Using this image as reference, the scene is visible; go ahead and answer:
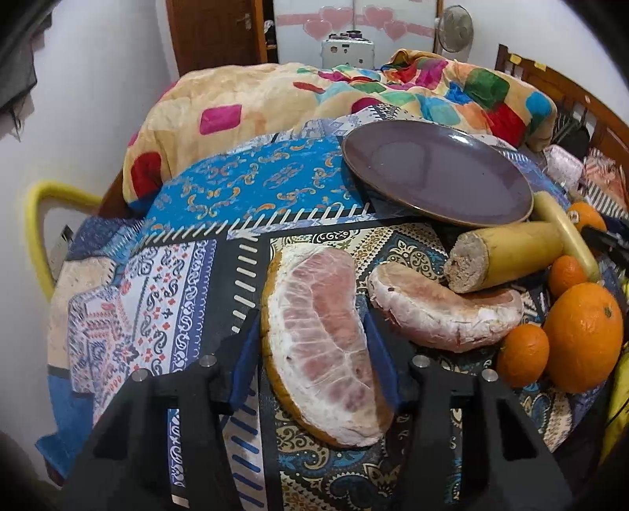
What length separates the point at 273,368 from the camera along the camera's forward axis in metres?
0.092

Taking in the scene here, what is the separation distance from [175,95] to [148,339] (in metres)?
0.639

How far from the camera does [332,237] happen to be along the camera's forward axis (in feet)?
0.532

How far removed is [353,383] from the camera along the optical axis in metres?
0.088

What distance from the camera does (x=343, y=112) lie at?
0.382 meters

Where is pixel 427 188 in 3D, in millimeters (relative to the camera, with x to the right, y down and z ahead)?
(95, -55, 185)

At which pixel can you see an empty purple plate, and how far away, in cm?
(436, 173), 20.2 cm

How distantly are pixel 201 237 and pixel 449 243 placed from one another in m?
0.182

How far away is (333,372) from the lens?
90mm

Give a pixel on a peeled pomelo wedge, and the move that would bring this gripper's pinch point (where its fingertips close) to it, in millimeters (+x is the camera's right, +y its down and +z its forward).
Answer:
(322, 346), offset (3, 4, -34)

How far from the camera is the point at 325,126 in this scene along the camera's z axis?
14.60 inches

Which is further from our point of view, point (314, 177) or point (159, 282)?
point (314, 177)

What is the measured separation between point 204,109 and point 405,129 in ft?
1.424

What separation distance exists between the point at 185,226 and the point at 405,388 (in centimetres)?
19.0

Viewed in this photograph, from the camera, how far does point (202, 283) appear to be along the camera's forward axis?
0.471 ft

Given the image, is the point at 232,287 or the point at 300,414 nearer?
the point at 300,414

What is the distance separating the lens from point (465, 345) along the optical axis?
9.1 cm

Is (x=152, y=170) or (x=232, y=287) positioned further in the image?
(x=152, y=170)

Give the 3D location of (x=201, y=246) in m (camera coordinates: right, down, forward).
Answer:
(-0.084, -0.005, 0.164)
